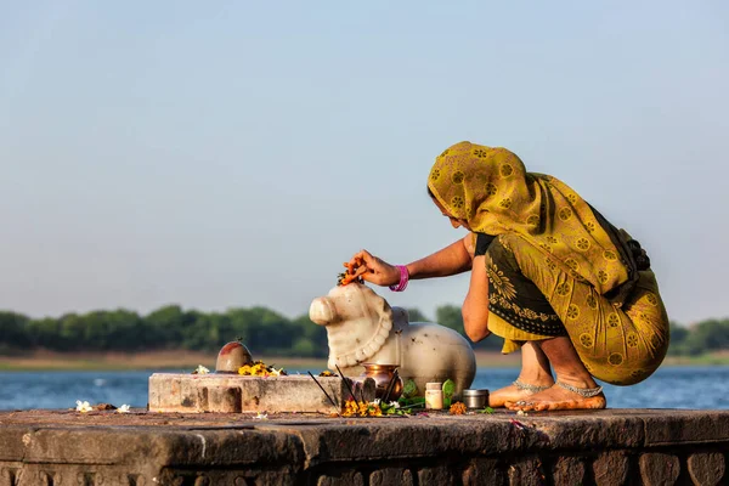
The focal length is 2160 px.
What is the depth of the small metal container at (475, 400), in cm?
1062.7
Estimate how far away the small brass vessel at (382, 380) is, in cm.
1066.8
